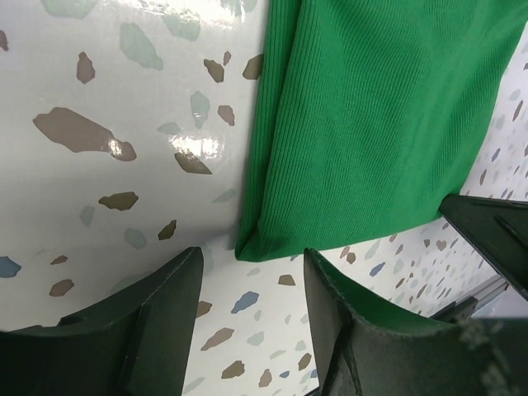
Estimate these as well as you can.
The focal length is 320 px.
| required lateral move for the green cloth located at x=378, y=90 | Right. |
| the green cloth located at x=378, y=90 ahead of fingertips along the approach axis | 2.3 inches. |
